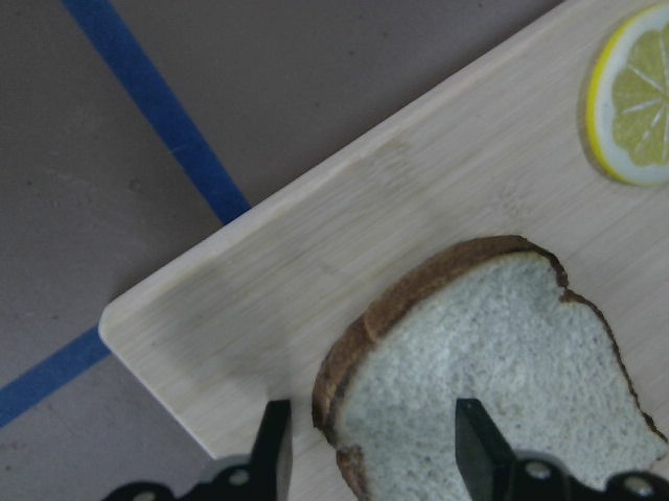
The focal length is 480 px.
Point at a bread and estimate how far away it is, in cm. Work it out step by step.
Pixel: (486, 324)
Edge pixels: (338, 464), (608, 327)
Apparent size = sqrt((608 - 338)^2 + (464 - 327)^2) = 303 px
Physical size: about 10.1 cm
Distance from the camera = focal length * physical size / apparent size = 480 * 10.1 / 303 = 16.0 cm
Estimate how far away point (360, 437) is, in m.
0.149
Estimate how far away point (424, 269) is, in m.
0.148
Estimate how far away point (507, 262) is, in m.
0.145
